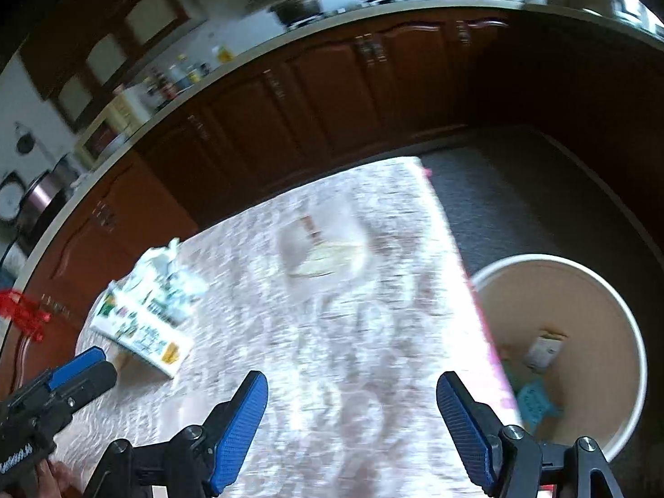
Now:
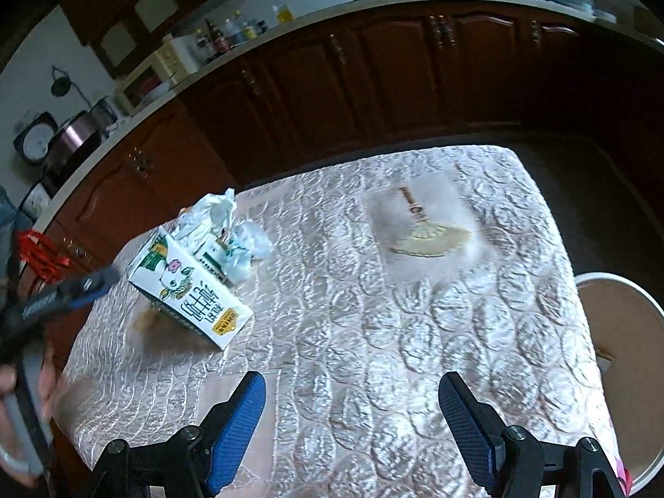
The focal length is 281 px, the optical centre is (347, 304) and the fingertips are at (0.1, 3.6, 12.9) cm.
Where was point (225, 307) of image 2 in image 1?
[168, 341]
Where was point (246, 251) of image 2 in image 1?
[185, 293]
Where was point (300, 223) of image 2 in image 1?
[227, 263]
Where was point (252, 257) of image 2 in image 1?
[191, 298]
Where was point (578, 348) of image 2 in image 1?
[455, 334]
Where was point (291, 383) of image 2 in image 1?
[219, 396]
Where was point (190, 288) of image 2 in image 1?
[138, 328]
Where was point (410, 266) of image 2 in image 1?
[307, 286]
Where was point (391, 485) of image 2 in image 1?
[292, 472]
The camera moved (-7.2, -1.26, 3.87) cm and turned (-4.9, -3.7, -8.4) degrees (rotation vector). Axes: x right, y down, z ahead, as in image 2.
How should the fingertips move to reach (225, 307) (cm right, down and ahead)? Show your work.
Match in image 1: (168, 341)
Lens distortion: too large to triangulate
Estimated depth ≈ 23.6 cm
Right of the camera ≈ -11.1 cm
Down from the camera ≈ 0.3 cm
From the fingertips = (right, down, depth) - fingertips = (-11.1, 0.3, 23.6) - (0.1, 3.6, 12.9) = (-11.2, -3.3, 10.7) cm
Would closing now pinch that exact spot? no
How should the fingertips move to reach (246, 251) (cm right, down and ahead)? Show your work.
Match in image 1: (185, 293)
Lens distortion: too large to triangulate
Estimated depth ≈ 27.9 cm
Right of the camera ≈ -10.7 cm
Down from the camera ≈ -5.6 cm
From the fingertips = (right, down, depth) - fingertips = (-10.7, -5.6, 27.9) - (0.1, 3.6, 12.9) = (-10.8, -9.2, 15.0) cm
Would closing now pinch that exact spot? no
